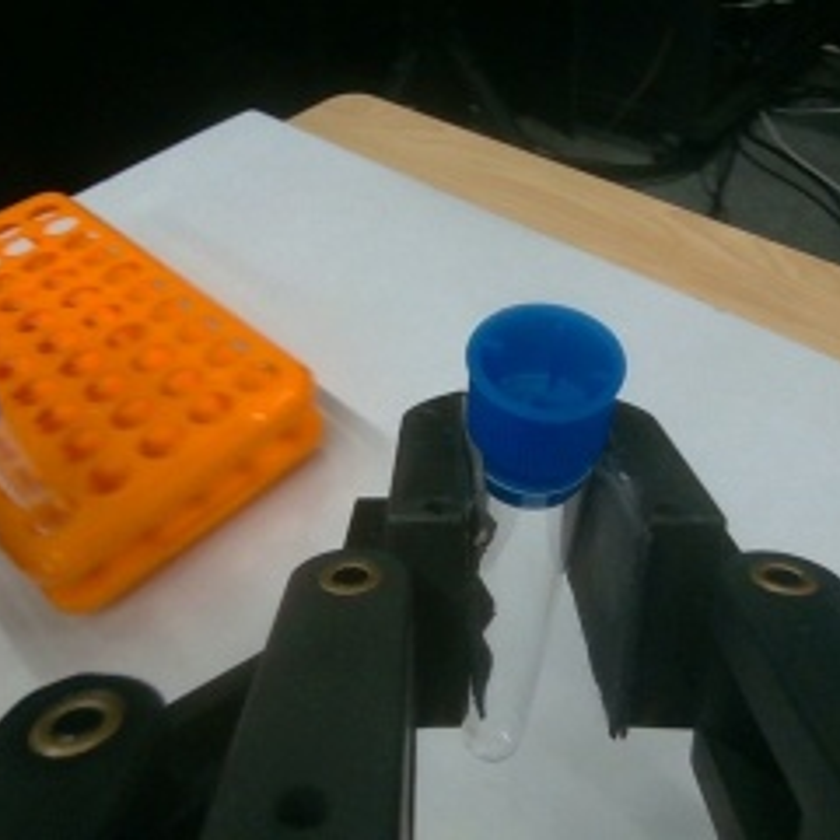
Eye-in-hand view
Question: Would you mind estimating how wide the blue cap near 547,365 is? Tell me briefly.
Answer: 0.6 in or so.

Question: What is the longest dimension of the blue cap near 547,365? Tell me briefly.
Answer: Looks like 0.9 in.

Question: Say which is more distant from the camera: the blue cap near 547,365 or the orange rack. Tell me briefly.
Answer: The more distant is the orange rack.

